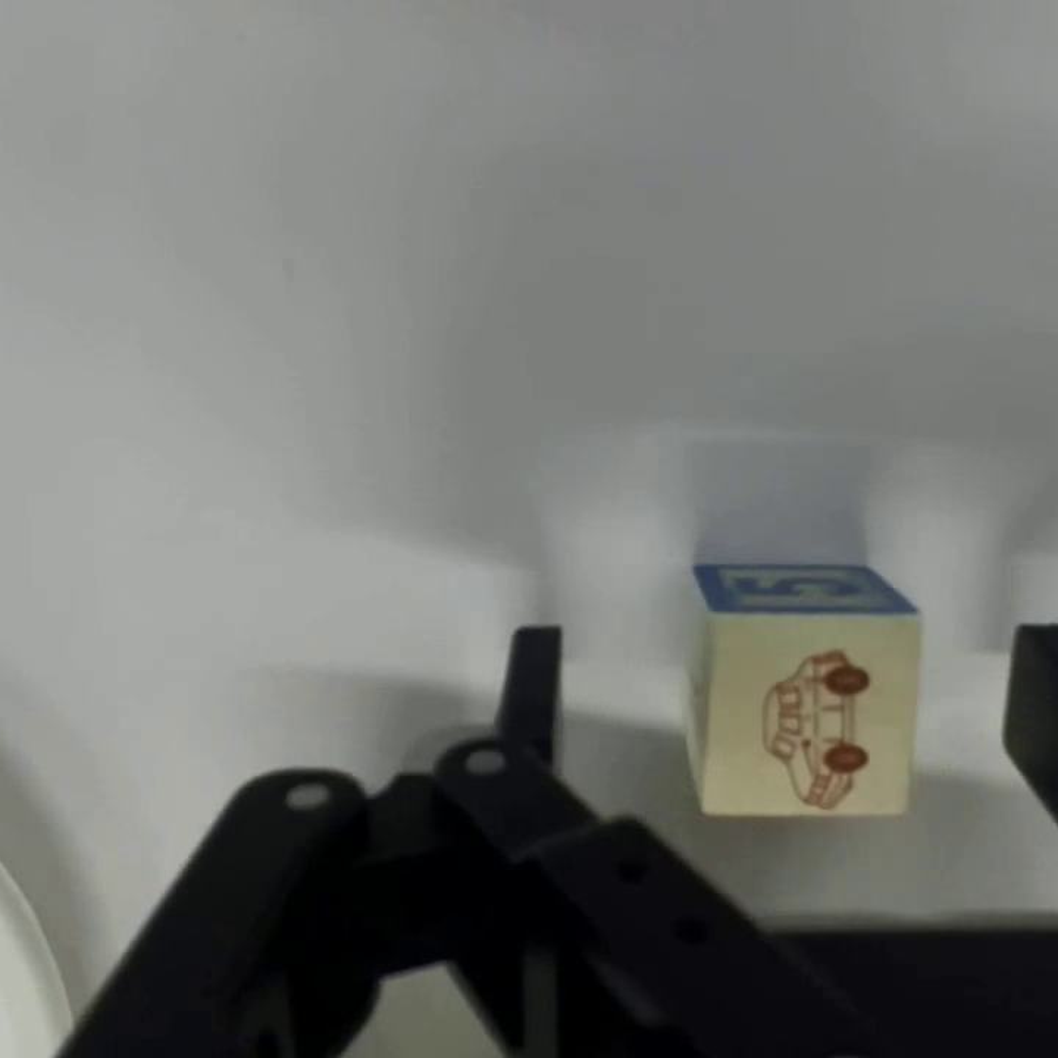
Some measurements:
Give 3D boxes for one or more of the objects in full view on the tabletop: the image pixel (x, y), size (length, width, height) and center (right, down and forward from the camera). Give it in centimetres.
- wooden toy block: [804, 691]; [3.2, 3.0, 2.6]; [3.9, 2.2, 15.9] cm

